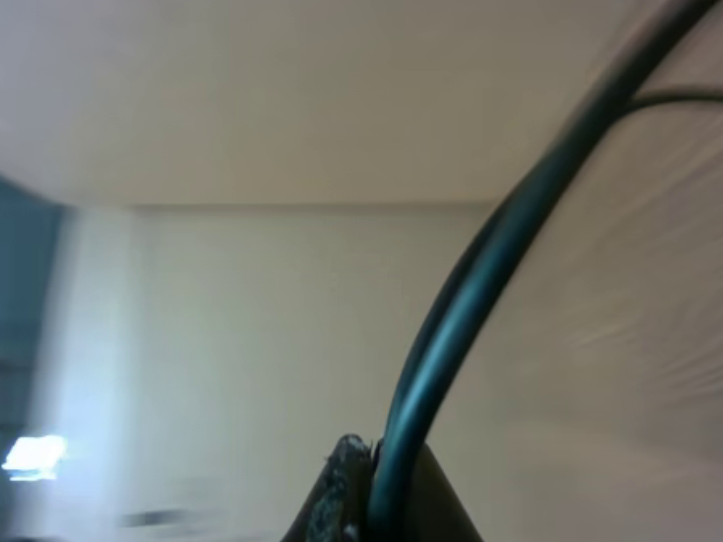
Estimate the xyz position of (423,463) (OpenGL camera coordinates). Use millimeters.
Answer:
(10, -30, -80)

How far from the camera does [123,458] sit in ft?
2.922

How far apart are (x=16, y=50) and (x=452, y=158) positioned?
50.4cm

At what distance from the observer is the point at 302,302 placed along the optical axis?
959mm

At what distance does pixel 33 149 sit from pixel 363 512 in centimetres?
77.2

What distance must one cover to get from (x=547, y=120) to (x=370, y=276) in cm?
45.2

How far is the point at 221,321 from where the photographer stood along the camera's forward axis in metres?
0.945

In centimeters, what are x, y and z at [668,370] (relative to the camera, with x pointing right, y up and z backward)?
(24.8, -8.0, -40.4)

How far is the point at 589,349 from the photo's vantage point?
1.786 ft

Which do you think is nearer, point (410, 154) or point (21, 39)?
point (21, 39)

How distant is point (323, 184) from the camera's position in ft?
2.731

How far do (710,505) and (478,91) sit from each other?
0.439 metres

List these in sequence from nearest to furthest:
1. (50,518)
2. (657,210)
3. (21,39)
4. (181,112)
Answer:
1. (657,210)
2. (21,39)
3. (181,112)
4. (50,518)

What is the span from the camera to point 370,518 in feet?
0.216

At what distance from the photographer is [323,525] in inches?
2.51

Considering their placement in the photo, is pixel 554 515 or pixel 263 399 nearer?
pixel 554 515

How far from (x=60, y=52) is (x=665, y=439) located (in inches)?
24.88

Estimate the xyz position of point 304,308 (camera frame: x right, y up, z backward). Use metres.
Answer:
(-0.101, -0.069, -0.957)

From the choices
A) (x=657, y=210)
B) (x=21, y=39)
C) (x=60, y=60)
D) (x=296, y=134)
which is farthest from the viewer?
(x=296, y=134)

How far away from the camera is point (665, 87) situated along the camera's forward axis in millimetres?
389

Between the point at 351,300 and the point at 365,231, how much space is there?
0.443 feet

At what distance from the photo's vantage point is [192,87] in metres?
0.559

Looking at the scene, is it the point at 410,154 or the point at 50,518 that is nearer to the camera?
the point at 410,154
